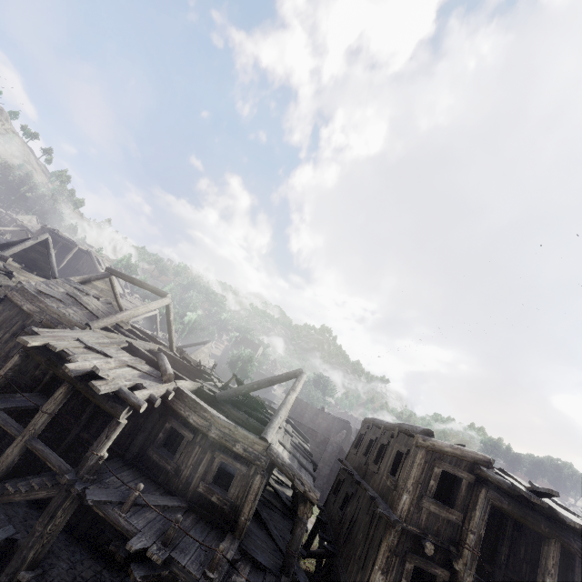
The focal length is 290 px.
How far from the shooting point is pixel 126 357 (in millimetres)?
11578

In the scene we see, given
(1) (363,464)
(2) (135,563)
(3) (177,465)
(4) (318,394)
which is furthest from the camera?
(4) (318,394)

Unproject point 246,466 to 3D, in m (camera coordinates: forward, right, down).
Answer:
(10.75, -1.63, 6.47)

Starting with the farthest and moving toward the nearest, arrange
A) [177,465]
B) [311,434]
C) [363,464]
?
[311,434], [363,464], [177,465]

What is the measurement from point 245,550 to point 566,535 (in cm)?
1013

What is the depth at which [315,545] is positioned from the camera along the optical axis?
61.9 ft

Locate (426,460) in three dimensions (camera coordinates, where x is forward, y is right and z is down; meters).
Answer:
(9.94, 4.64, 5.79)

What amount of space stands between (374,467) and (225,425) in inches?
270

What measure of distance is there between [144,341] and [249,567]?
41.8 ft

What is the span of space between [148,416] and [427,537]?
10538mm

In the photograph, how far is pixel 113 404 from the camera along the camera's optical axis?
955 cm

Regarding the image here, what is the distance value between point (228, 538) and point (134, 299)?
37933mm

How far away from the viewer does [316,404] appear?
6538cm

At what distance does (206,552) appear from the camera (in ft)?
28.9

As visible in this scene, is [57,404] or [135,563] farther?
[57,404]

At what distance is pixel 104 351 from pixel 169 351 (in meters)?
9.98

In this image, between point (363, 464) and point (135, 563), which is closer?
point (135, 563)

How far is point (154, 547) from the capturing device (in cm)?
794

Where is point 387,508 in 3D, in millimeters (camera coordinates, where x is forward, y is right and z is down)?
(9797, 3261, 7332)

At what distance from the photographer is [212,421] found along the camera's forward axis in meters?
11.3

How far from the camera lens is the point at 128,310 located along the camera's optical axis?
14.9m

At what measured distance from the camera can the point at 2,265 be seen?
750 inches

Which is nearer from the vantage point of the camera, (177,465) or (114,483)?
(114,483)
